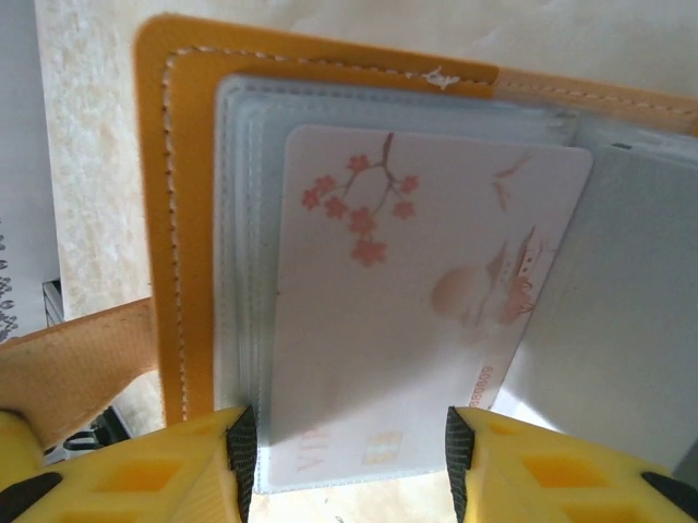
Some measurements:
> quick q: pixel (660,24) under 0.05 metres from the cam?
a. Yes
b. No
b.
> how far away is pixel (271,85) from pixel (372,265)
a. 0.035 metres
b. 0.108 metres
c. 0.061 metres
a.
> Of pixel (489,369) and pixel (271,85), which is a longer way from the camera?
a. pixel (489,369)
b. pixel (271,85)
a.
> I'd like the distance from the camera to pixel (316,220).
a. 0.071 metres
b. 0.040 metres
a.
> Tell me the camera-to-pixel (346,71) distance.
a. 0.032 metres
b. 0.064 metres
b.
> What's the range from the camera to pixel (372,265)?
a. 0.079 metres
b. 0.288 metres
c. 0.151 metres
a.
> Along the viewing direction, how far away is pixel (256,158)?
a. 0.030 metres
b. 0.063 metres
b.
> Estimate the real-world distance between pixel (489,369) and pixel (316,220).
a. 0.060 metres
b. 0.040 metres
a.
